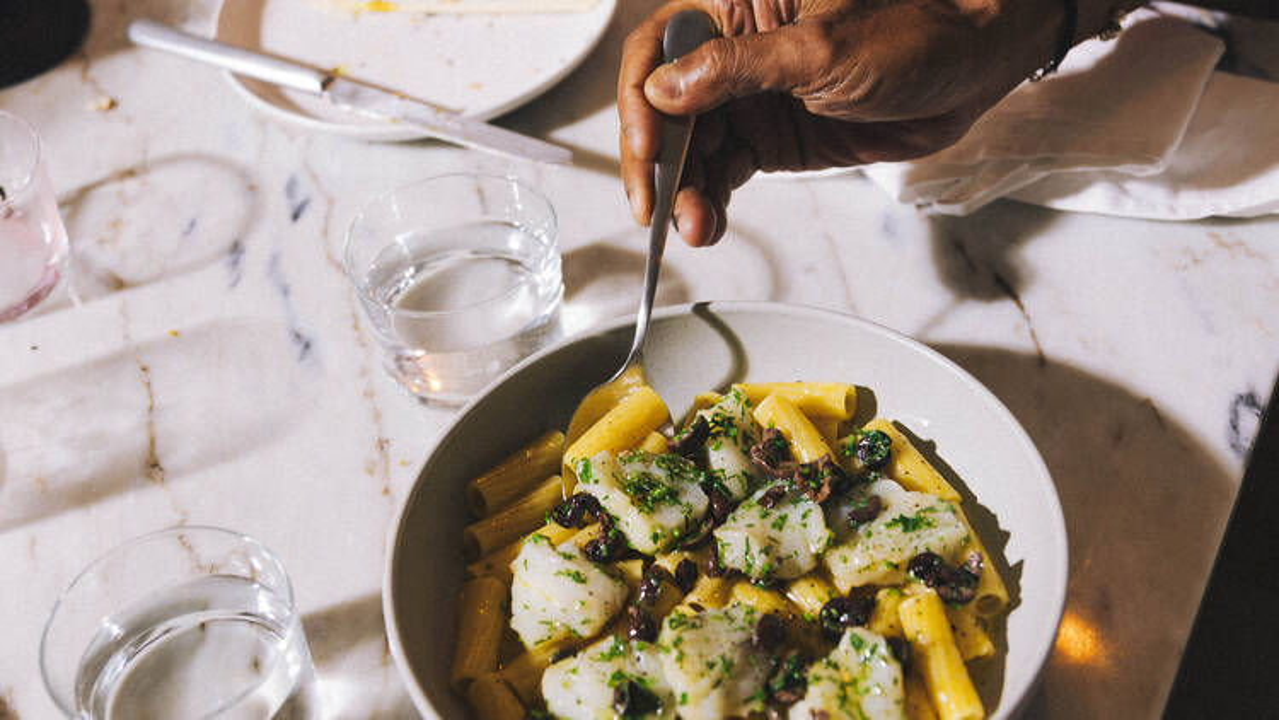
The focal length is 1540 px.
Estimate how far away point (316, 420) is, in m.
0.592
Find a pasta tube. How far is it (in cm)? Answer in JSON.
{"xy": [809, 396], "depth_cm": 53.6}
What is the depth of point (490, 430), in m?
0.530
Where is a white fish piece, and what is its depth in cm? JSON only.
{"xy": [894, 538], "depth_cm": 48.8}
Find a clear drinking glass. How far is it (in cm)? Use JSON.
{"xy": [457, 280], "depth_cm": 62.0}
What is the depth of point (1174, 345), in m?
0.586
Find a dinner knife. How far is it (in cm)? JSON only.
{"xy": [350, 92], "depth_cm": 67.1}
